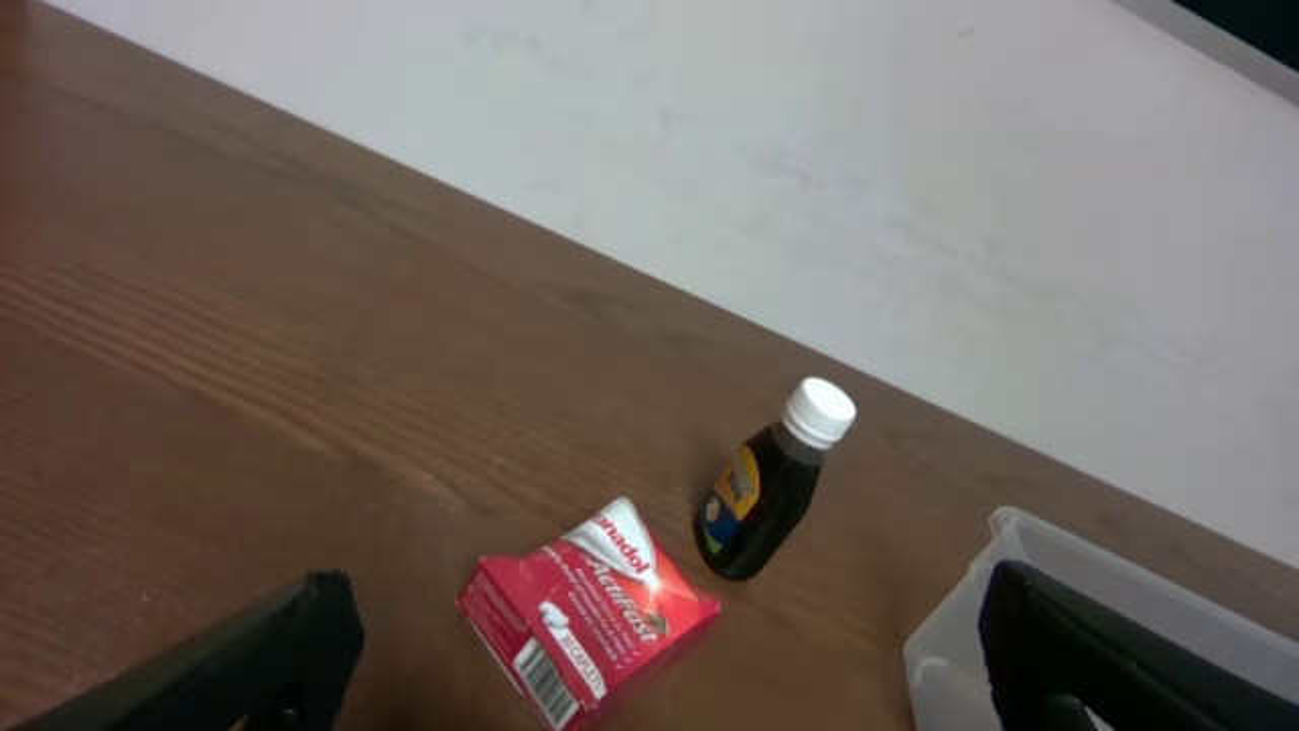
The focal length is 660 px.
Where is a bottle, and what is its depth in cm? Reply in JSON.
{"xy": [760, 496], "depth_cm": 32.2}
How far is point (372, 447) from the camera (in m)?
0.320
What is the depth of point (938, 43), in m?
0.501
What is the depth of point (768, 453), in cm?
32.0
